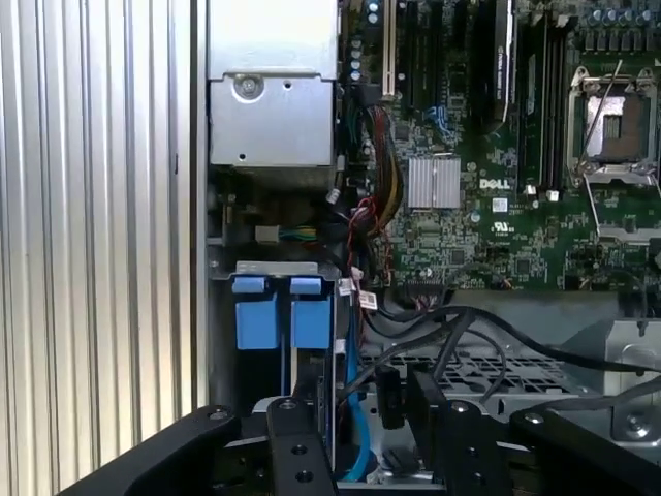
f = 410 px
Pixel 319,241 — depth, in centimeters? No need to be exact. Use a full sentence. Pixel 319,241 lies at roughly 30 centimeters from the camera.
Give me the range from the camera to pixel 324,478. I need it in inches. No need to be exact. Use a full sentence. Looking through the camera, pixel 324,478 is about 3 inches away.
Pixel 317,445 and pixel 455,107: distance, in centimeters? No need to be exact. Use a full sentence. distance from pixel 317,445 to pixel 455,107 is roughly 32 centimeters
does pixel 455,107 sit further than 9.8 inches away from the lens yes
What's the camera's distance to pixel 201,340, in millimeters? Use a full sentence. Pixel 201,340 is at a depth of 209 millimeters.
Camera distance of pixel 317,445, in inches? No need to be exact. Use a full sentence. The camera sees pixel 317,445 at a depth of 4 inches.
